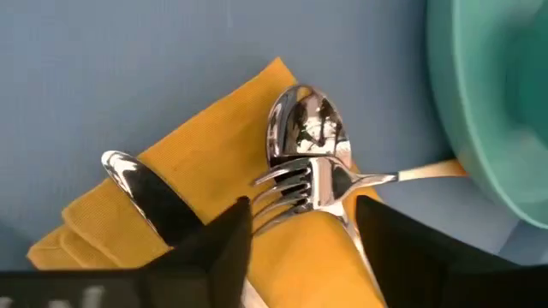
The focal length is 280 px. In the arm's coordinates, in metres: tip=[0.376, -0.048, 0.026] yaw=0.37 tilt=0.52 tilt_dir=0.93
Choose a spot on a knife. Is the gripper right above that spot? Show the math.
Knife: pixel (128, 174)
Going straight down, the gripper lands at: (288, 199)
Gap right in the picture ≈ -0.061 m
Gap up in the picture ≈ 0.013 m
Picture right, in the arm's axes = (cos(yaw), sin(yaw)) = (cos(0.37), sin(0.37)) = (0.932, 0.362)
Picture up, in the arm's axes = (-sin(yaw), cos(yaw)) = (-0.362, 0.932)
Move = gap right × picture right + gap up × picture up = -0.061 × (0.932, 0.362) + 0.013 × (-0.362, 0.932) = (-0.062, -0.010) m
New position = tip + move = (0.376, -0.048) + (-0.062, -0.010) = (0.314, -0.058) m
Distance to move = √((-0.062)² + (-0.010)²) = 0.063 m
Lined up (within 0.02 m)? 0.063 ≥ 0.02, so no
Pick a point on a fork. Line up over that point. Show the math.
Fork: pixel (294, 185)
Going straight down, the gripper lands at: (288, 199)
Gap right in the picture ≈ 0.001 m
Gap up in the picture ≈ 0.006 m
Picture right, in the arm's axes = (cos(yaw), sin(yaw)) = (cos(0.37), sin(0.37)) = (0.932, 0.362)
Picture up, in the arm's axes = (-sin(yaw), cos(yaw)) = (-0.362, 0.932)
Move = gap right × picture right + gap up × picture up = 0.001 × (0.932, 0.362) + 0.006 × (-0.362, 0.932) = (-0.001, 0.006) m
New position = tip + move = (0.376, -0.048) + (-0.001, 0.006) = (0.375, -0.042) m
Distance to move = √((-0.001)² + 0.006²) = 0.006 m
Lined up to begin with (within 0.02 m)? 0.006 < 0.02, so yes
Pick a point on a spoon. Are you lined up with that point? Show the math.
Spoon: pixel (306, 124)
Going straight down, the gripper lands at: (288, 199)
Gap right in the picture ≈ 0.006 m
Gap up in the picture ≈ 0.032 m
Picture right, in the arm's axes = (cos(yaw), sin(yaw)) = (cos(0.37), sin(0.37)) = (0.932, 0.362)
Picture up, in the arm's axes = (-sin(yaw), cos(yaw)) = (-0.362, 0.932)
Move = gap right × picture right + gap up × picture up = 0.006 × (0.932, 0.362) + 0.032 × (-0.362, 0.932) = (-0.006, 0.032) m
New position = tip + move = (0.376, -0.048) + (-0.006, 0.032) = (0.370, -0.016) m
Distance to move = √((-0.006)² + 0.032²) = 0.033 m
Lined up (within 0.02 m)? 0.033 ≥ 0.02, so no
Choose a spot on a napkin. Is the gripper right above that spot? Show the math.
Napkin: pixel (205, 162)
Going straight down, the gripper lands at: (288, 199)
Gap right in the picture ≈ -0.032 m
Gap up in the picture ≈ 0.016 m
Picture right, in the arm's axes = (cos(yaw), sin(yaw)) = (cos(0.37), sin(0.37)) = (0.932, 0.362)
Picture up, in the arm's axes = (-sin(yaw), cos(yaw)) = (-0.362, 0.932)
Move = gap right × picture right + gap up × picture up = -0.032 × (0.932, 0.362) + 0.016 × (-0.362, 0.932) = (-0.036, 0.003) m
New position = tip + move = (0.376, -0.048) + (-0.036, 0.003) = (0.340, -0.045) m
Distance to move = √((-0.036)² + 0.003²) = 0.036 m
Lined up (within 0.02 m)? 0.036 ≥ 0.02, so no
